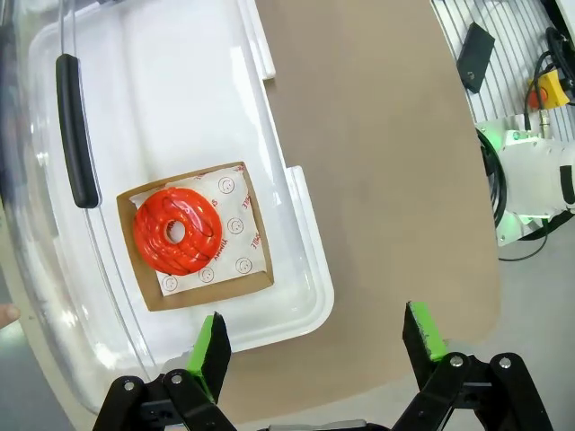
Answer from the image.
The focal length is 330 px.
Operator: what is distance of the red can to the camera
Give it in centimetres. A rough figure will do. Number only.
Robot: not in view
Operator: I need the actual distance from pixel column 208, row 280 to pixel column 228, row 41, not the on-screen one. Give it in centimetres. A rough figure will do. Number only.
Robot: 27
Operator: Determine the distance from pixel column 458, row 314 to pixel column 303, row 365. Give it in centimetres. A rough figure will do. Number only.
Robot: 22
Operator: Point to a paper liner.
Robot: column 230, row 204
